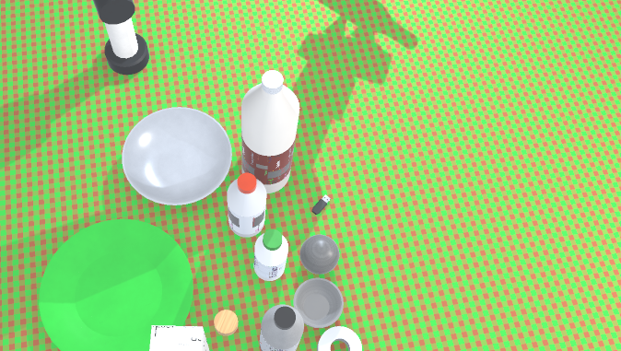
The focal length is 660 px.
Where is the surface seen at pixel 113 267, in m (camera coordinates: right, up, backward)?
(-0.332, -0.156, -1.105)

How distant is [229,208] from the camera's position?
3.502 feet

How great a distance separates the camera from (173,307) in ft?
3.54

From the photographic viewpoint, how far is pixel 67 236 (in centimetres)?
112.4

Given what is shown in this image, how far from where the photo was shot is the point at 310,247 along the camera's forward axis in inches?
43.01

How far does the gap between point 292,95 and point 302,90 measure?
30.3cm

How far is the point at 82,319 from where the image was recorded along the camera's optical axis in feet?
3.50

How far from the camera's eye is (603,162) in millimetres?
1280

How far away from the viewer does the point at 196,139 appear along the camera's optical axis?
1.21 metres

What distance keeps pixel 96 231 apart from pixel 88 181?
0.11 m

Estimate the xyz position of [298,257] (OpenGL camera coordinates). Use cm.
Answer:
(-2.0, -14.2, -114.7)

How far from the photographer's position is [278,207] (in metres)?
1.18

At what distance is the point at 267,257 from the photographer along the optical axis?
1024 millimetres

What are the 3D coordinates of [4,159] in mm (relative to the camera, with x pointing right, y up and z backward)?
(-551, 28, -1170)

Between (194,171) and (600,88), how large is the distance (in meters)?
0.82

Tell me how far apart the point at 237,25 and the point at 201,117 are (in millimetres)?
246

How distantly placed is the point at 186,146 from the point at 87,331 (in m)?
0.36

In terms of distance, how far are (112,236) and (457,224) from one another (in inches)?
23.88
